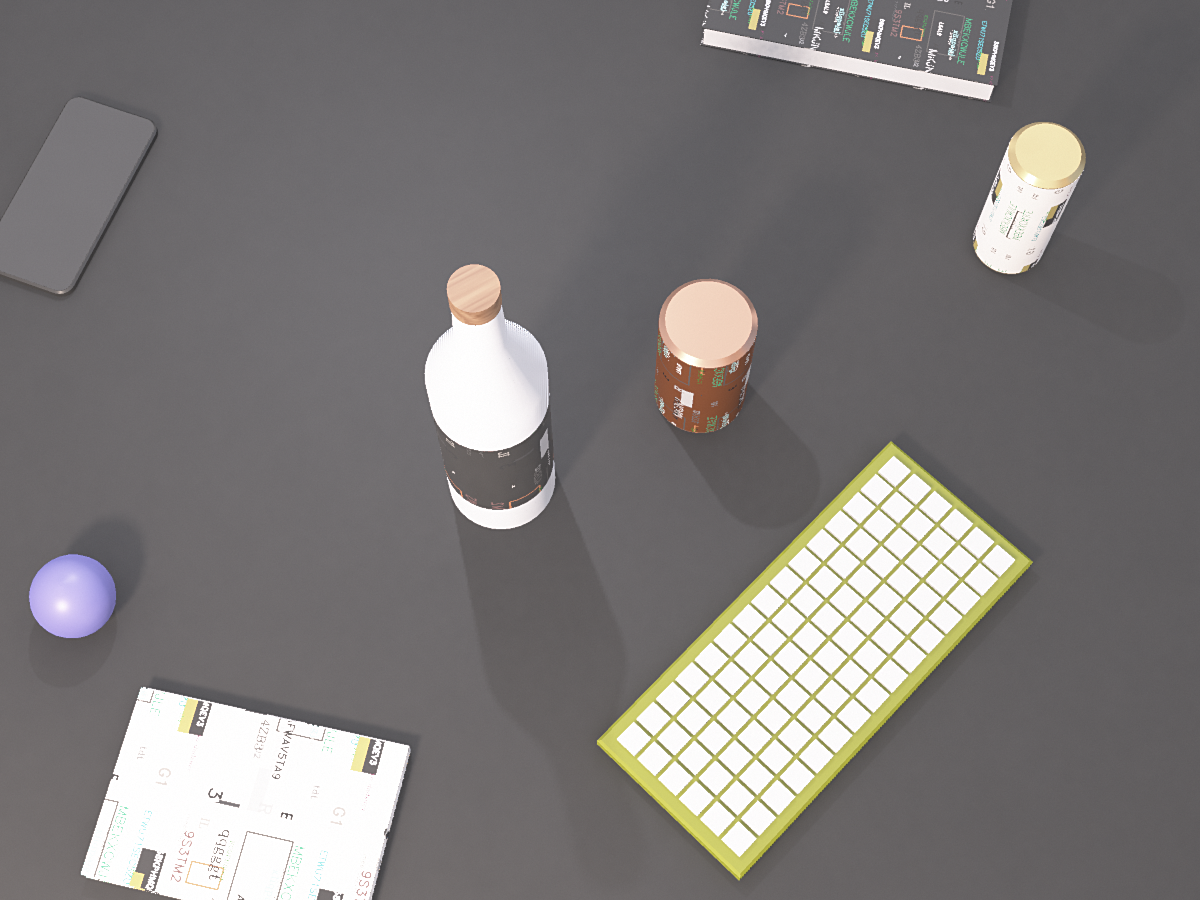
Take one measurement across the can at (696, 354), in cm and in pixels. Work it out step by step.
True size ≈ 6.4 cm
Endpoints: (657, 349), (751, 362)
Size in pixels = sqrt((751 - 657)^2 + (362 - 349)^2) = 95 px
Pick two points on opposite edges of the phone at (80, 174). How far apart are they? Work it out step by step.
True size ≈ 16.0 cm
Endpoints: (22, 283), (116, 108)
Size in pixels = sqrt((116 - 22)^2 + (283 - 108)^2) = 199 px
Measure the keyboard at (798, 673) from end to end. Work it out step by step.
True size ≈ 30.1 cm
Endpoints: (667, 811), (963, 503)
Size in pixels = sqrt((963 - 667)^2 + (811 - 503)^2) = 427 px
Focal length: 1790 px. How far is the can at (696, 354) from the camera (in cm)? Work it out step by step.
Depth = focal length * true size / size in pixels = 1790 * 6.4 / 95 = 120.6 cm
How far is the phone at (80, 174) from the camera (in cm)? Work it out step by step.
Depth = focal length * true size / size in pixels = 1790 * 16.0 / 199 = 143.9 cm
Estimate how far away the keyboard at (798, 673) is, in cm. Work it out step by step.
Depth = focal length * true size / size in pixels = 1790 * 30.1 / 427 = 126.2 cm
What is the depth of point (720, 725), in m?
1.197
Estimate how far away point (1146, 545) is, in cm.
125.8
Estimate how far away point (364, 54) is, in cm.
141.0
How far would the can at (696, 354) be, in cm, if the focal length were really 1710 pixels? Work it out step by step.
Depth = focal length * true size / size in pixels = 1710 * 6.4 / 95 = 115.2 cm
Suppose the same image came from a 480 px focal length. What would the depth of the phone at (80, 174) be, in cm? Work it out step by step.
Depth = focal length * true size / size in pixels = 480 * 16.0 / 199 = 38.6 cm
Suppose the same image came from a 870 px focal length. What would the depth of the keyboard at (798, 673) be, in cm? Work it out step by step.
Depth = focal length * true size / size in pixels = 870 * 30.1 / 427 = 61.3 cm
